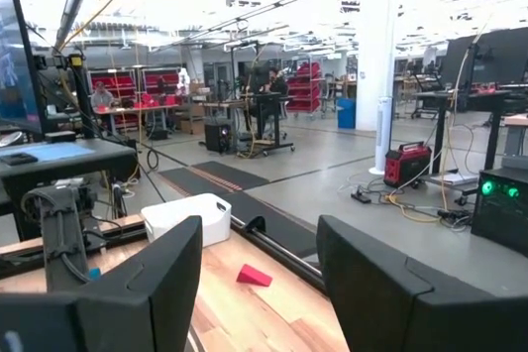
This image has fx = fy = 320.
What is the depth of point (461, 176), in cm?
320.9
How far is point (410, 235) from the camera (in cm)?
248.5
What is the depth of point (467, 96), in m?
2.731
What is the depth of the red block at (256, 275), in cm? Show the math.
True size ≈ 6.3 cm
Endpoints: (240, 273), (272, 278)
Size in the image = √((272 - 240)² + (278 - 273)²) = 32 px
Distance from the camera = focal length × true size / size in the image = 320 × 6.3 / 32 = 63.0 cm
